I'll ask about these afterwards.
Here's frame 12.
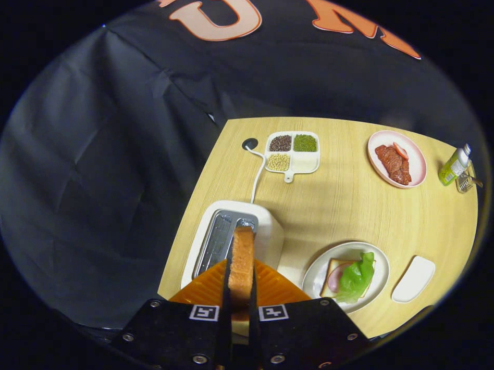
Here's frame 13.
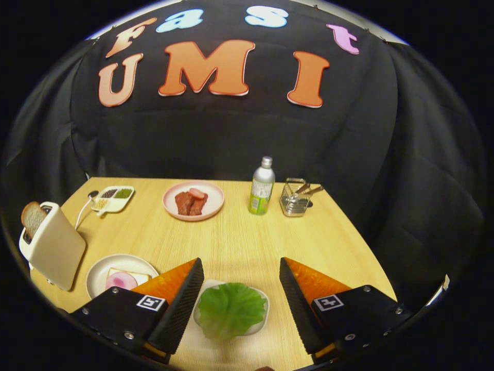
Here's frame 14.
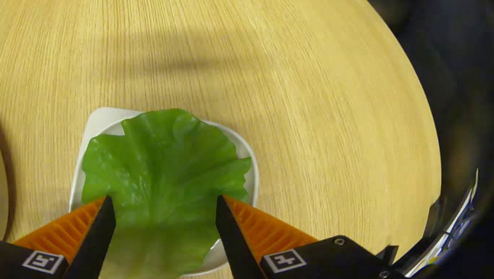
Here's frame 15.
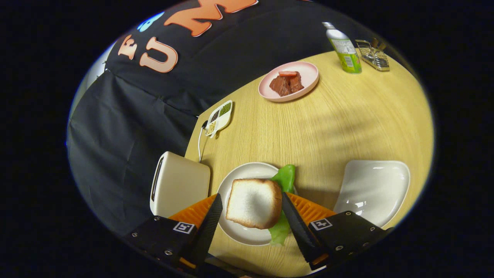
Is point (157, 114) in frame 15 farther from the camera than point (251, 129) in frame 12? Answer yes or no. Yes.
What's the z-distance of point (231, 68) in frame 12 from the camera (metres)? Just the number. 0.538
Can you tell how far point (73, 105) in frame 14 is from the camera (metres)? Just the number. 0.161
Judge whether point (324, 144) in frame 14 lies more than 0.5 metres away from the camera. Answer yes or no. No.
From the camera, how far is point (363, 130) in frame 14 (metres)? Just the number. 0.240
